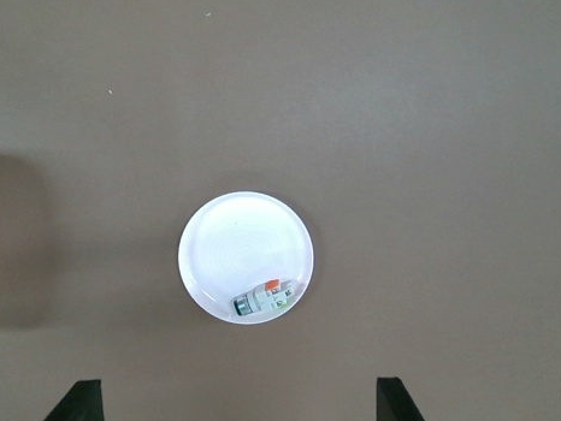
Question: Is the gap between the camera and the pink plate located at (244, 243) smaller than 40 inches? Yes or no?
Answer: Yes.

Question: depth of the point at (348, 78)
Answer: 62.2 centimetres.

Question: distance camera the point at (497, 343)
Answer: 66.3 centimetres.

